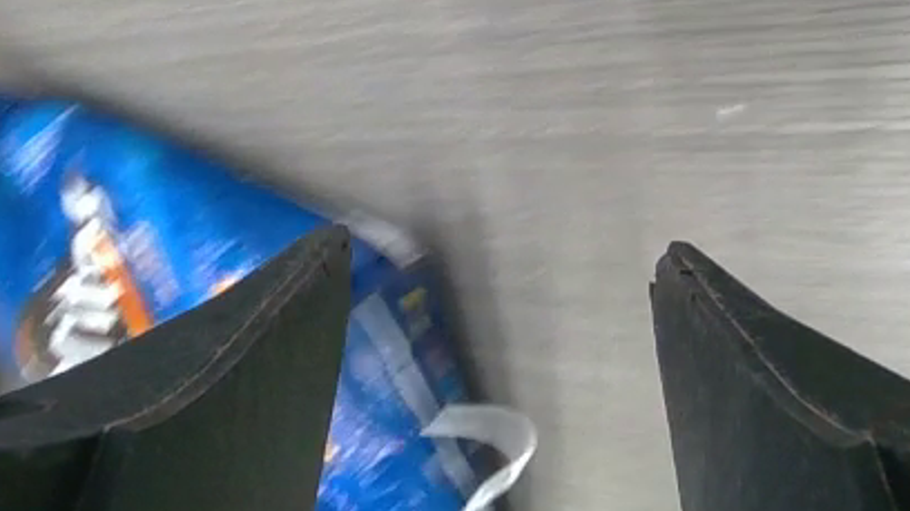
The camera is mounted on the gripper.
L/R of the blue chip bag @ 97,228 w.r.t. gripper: Left
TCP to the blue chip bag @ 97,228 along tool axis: 5.2 in
